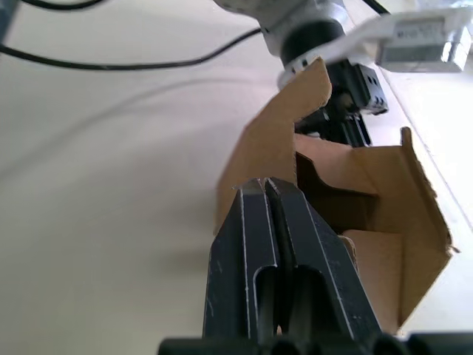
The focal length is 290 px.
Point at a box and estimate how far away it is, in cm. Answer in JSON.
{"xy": [373, 194], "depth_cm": 12.8}
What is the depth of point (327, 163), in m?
0.131
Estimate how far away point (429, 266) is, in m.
0.109
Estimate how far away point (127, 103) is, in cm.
21.9
